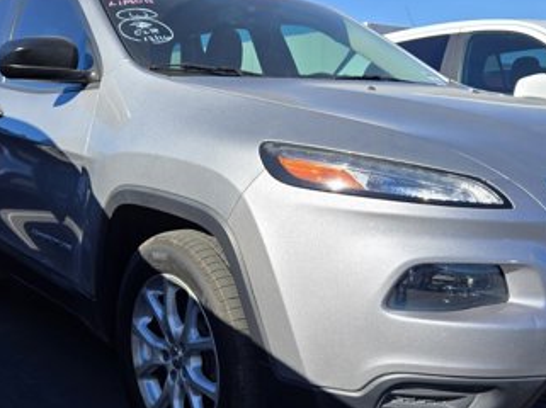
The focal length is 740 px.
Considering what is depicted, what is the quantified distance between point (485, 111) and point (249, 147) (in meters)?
0.82

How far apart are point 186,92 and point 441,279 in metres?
1.08

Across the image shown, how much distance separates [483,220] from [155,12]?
1.75 meters

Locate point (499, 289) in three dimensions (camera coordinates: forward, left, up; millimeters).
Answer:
(1752, -544, -206)

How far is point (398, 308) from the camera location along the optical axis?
1731mm

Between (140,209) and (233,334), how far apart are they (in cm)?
65

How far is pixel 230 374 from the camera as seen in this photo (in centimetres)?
202

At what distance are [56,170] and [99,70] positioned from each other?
0.43 m

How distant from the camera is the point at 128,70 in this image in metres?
2.62

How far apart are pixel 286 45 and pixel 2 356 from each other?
6.38 feet

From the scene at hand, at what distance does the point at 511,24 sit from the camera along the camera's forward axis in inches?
201

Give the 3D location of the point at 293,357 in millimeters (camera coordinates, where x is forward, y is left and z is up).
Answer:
(1860, -52, -389)

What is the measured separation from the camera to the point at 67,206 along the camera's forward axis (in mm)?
2819

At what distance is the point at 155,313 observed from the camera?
2.42 meters

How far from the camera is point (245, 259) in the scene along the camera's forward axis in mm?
1952

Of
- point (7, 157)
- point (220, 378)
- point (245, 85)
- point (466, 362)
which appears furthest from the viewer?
point (7, 157)

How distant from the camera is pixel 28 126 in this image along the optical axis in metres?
3.09

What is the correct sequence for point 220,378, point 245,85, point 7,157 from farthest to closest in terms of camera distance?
point 7,157 → point 245,85 → point 220,378

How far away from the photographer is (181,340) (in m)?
2.31

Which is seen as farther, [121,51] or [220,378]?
[121,51]

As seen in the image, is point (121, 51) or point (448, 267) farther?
point (121, 51)

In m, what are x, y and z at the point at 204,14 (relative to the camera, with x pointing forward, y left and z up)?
(3.09, 0.28, 0.78)

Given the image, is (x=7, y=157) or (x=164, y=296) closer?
(x=164, y=296)
